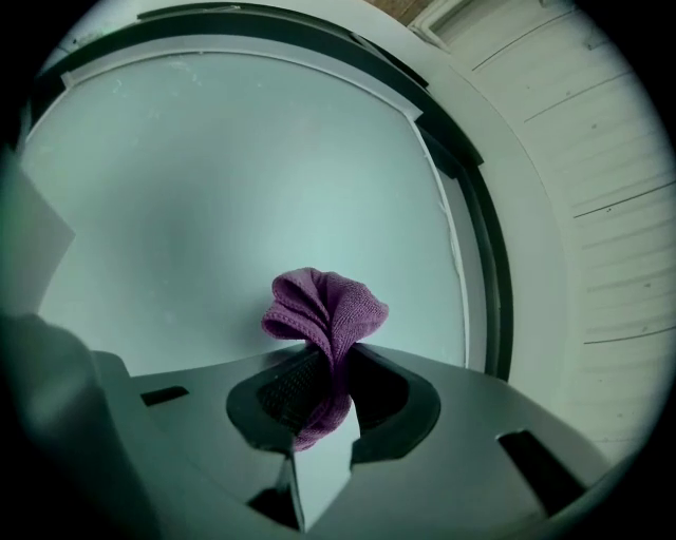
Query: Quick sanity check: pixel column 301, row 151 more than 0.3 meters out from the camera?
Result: no
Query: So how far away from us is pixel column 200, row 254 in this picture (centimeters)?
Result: ~12.2 centimeters
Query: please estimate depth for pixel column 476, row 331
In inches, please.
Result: ~18.2 inches
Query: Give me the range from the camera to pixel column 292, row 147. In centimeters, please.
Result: ~19.0 centimeters
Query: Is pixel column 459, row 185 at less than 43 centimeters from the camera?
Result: no
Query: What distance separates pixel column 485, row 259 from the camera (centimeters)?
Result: ~61.6 centimeters
